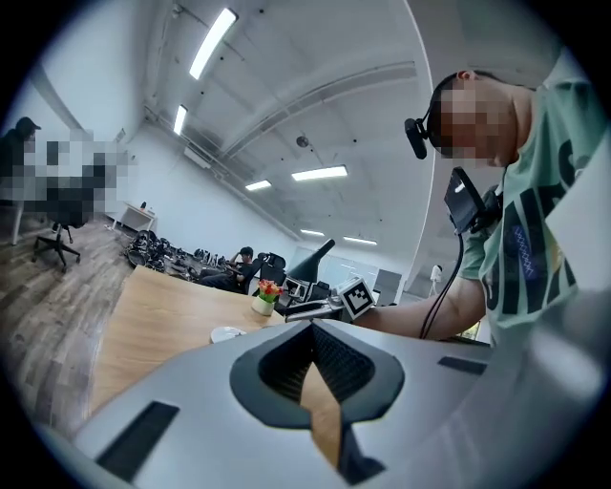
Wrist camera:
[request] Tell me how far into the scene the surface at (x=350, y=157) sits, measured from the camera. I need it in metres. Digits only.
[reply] 2.81
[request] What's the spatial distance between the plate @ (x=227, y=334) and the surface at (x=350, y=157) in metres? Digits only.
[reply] 3.55
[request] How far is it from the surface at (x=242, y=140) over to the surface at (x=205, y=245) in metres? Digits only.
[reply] 3.64
